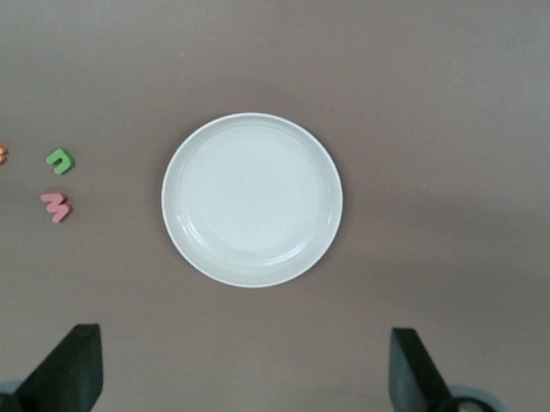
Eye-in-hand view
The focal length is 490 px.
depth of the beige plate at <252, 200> 56.3 cm
